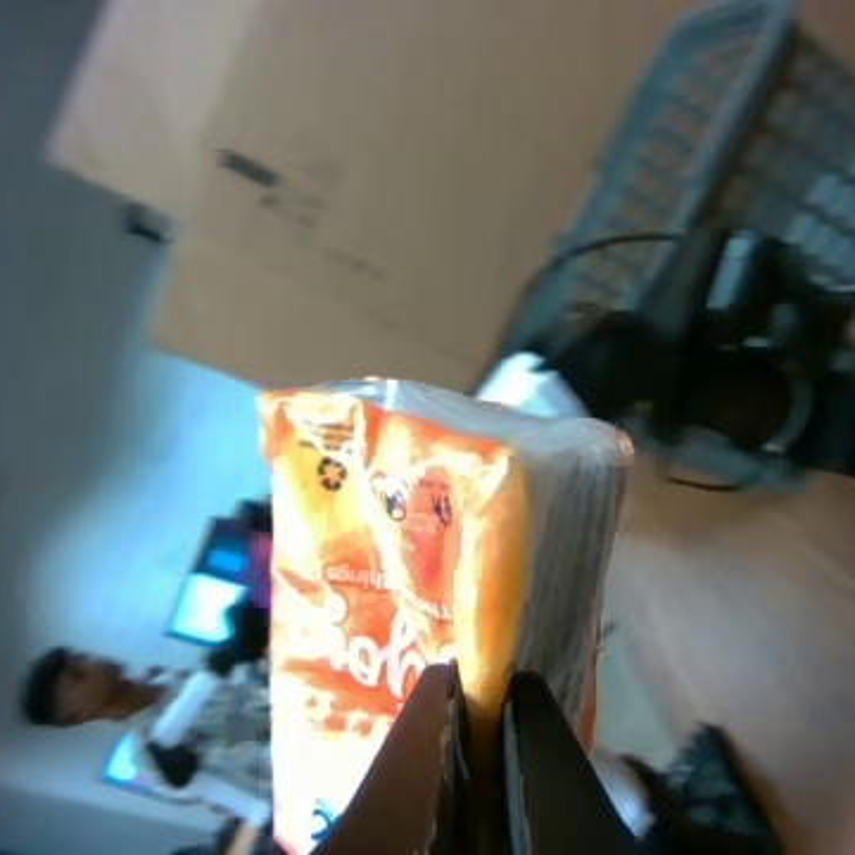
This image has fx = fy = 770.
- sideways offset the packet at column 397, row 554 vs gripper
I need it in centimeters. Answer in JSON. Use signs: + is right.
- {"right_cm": -1.3}
